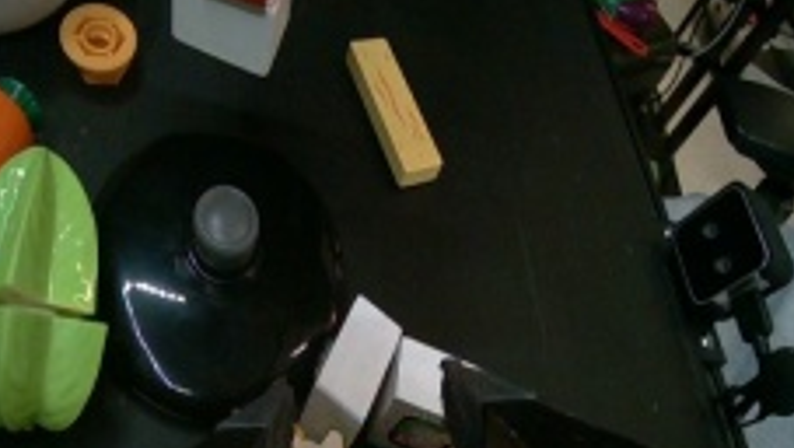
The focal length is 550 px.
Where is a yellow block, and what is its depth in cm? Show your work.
Position in the image: (397, 110)
Endpoints: (372, 120), (414, 102)
Size in the image = sqrt((414 - 372)^2 + (120 - 102)^2) = 46 px
Actual size ≈ 2.8 cm
Depth = focal length * actual size / size in the image = 550 * 2.8 / 46 = 33.5 cm
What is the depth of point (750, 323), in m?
0.31
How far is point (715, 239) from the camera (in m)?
0.33
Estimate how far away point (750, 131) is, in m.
0.59
